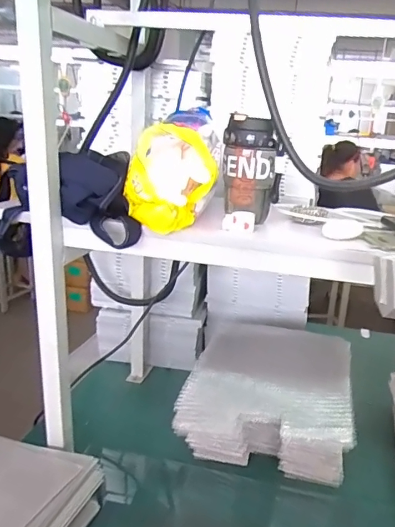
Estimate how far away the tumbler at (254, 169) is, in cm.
66.3
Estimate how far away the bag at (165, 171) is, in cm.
62.3
